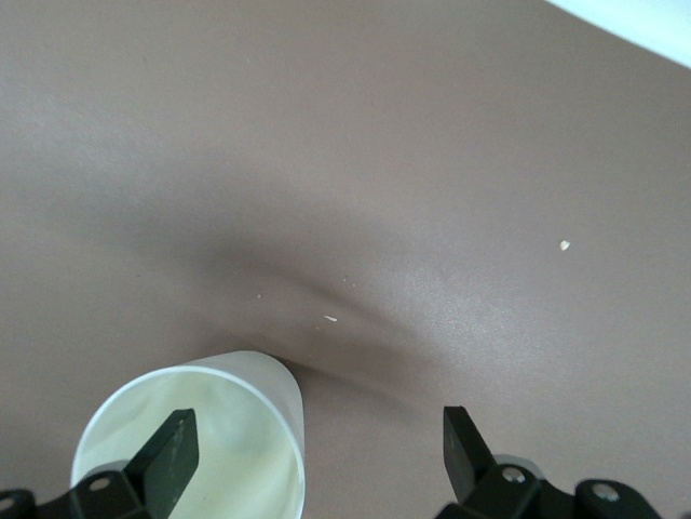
(1) How far is the cup from where the fingertips are? Round it.
Solution: Approximately 3 inches.
